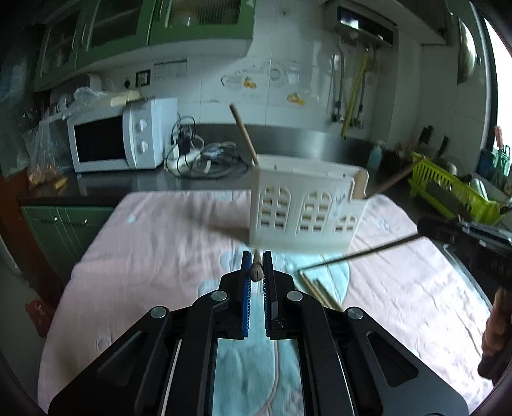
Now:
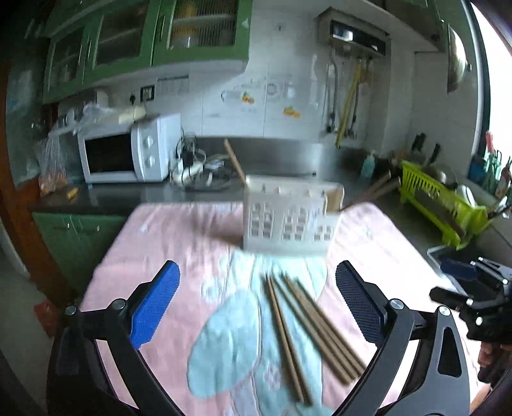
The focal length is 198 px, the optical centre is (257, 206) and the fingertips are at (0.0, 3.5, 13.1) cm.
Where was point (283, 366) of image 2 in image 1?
[305, 392]
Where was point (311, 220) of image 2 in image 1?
[334, 207]
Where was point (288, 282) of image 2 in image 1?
[306, 282]
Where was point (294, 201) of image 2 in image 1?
[316, 183]
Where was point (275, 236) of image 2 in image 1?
[290, 227]
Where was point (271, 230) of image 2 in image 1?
[285, 220]
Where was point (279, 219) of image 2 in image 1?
[296, 206]
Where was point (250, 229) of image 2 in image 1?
[259, 218]
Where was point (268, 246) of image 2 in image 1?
[279, 240]
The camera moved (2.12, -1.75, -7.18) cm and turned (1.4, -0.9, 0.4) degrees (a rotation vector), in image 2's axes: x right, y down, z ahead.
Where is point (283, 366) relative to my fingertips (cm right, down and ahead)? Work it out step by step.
Same point in image 1: (305, 392)
Lens distortion: too large to triangulate
Depth ≈ 19.9 cm
Right of the camera ≈ 3.4 cm
Down from the camera ≈ 21.4 cm
From the fingertips = (right, down, depth) − fingertips = (3.4, 21.4, 19.9) − (0.0, 3.5, 13.1) = (3.4, 17.9, 6.8) cm
Is that point where the fingertips would close? no
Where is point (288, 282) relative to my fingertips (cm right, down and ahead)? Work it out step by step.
Same point in image 1: (306, 282)
Lens distortion: too large to triangulate
Depth ≈ 33.0 cm
Right of the camera ≈ 5.4 cm
Down from the camera ≈ 13.4 cm
From the fingertips = (right, down, depth) − fingertips = (5.4, 13.4, 33.0) − (0.0, 3.5, 13.1) = (5.4, 9.9, 19.9) cm
Is that point where the fingertips would close? no
